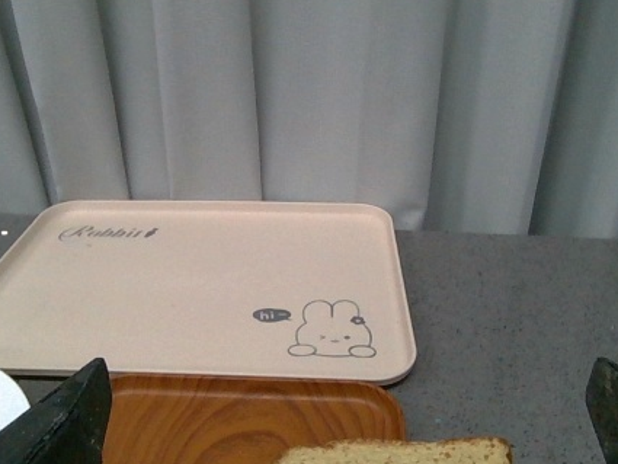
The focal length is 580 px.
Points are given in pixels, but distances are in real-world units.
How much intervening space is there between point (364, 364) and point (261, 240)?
19.7 centimetres

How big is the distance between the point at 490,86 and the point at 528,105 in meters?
0.040

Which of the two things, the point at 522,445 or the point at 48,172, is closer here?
the point at 522,445

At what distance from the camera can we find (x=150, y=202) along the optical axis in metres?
0.634

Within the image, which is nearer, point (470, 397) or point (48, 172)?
point (470, 397)

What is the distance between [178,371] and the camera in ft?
1.422

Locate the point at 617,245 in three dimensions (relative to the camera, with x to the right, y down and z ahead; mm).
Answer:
(314, 14, 596)

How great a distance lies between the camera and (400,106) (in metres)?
0.570

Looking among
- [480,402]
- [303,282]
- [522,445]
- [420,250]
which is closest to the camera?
[522,445]

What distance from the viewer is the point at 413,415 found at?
1.311 feet

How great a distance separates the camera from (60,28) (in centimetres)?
52.8

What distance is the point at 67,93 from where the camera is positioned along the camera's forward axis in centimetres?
56.2

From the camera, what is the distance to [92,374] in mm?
91

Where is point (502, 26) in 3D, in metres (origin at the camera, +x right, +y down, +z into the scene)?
(0.174, -0.185, 0.528)

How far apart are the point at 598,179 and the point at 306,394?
0.390 meters

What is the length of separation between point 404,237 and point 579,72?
229 mm

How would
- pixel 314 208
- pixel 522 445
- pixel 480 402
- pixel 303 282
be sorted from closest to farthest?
pixel 522 445, pixel 480 402, pixel 303 282, pixel 314 208

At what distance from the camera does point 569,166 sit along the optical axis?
607 millimetres

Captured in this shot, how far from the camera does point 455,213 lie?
63.6 centimetres

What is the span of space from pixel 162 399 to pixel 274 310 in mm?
128

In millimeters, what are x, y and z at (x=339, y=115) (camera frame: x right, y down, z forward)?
(30, -116, 581)

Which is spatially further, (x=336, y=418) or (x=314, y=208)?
(x=314, y=208)

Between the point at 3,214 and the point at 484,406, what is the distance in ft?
1.776
